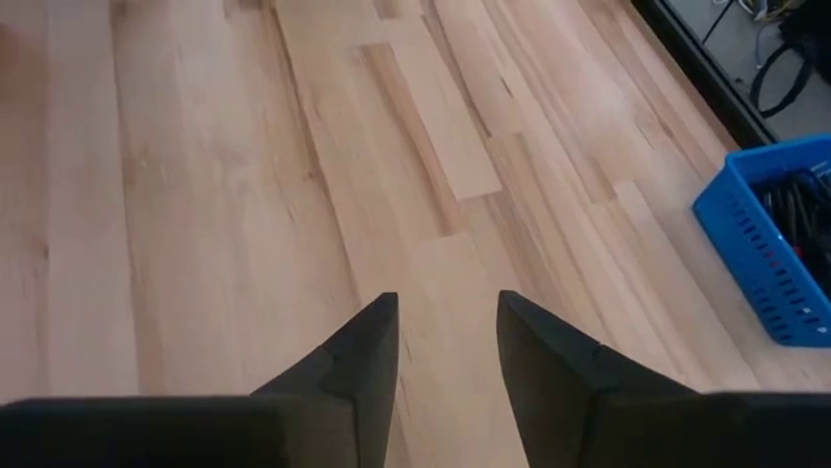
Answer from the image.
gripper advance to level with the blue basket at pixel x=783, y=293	16.6 cm
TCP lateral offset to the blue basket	25.1 cm to the right
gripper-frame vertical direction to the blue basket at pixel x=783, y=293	down
